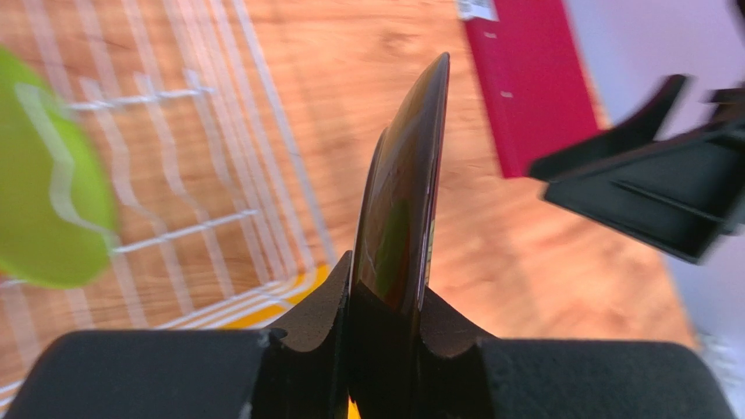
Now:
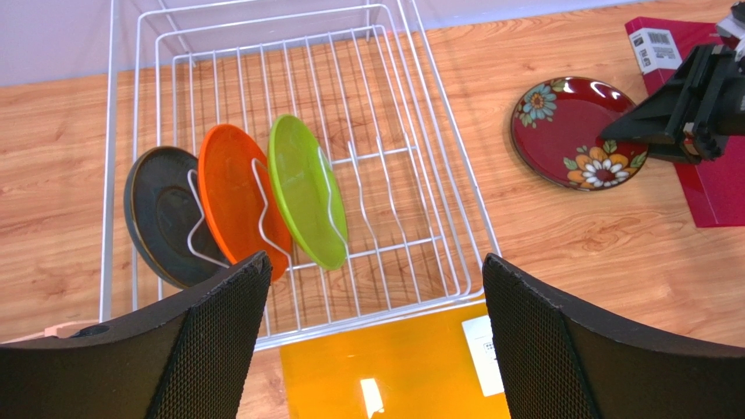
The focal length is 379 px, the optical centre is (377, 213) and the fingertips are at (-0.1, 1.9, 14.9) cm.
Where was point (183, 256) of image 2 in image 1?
out of view
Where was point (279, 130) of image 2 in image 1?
out of view
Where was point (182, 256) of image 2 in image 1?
out of view
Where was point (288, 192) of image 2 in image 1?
out of view
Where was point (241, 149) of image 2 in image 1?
out of view
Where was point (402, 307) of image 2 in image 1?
[206, 309]
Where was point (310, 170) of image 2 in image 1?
[18, 122]
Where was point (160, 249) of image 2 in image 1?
out of view
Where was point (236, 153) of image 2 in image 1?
out of view
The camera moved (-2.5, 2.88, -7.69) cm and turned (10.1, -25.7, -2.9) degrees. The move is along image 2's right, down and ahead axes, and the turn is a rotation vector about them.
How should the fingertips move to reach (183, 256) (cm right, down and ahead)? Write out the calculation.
Same point in image 1: out of view, so can't triangulate
Depth ≈ 32.4 cm
Right of the camera = (x − centre x) × depth ÷ focal length = (183 − 377) × 32.4 ÷ 379 = -16.6 cm
Down from the camera = (y − centre y) × depth ÷ focal length = (256 − 213) × 32.4 ÷ 379 = 3.7 cm
From the fingertips = (right, down, depth) − fingertips = (-16.6, 3.7, 32.4) − (-0.1, 1.9, 14.9) = (-16.5, 1.8, 17.5) cm
If I closed now, would that point be between the fingertips? no
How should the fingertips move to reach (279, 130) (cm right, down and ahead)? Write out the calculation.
Same point in image 1: out of view, so can't triangulate
Depth ≈ 31.3 cm
Right of the camera = (x − centre x) × depth ÷ focal length = (279 − 377) × 31.3 ÷ 379 = -8.1 cm
Down from the camera = (y − centre y) × depth ÷ focal length = (130 − 213) × 31.3 ÷ 379 = -6.9 cm
From the fingertips = (right, down, depth) − fingertips = (-8.1, -6.9, 31.3) − (-0.1, 1.9, 14.9) = (-8.0, -8.8, 16.4) cm
If I closed now, would that point be between the fingertips? no
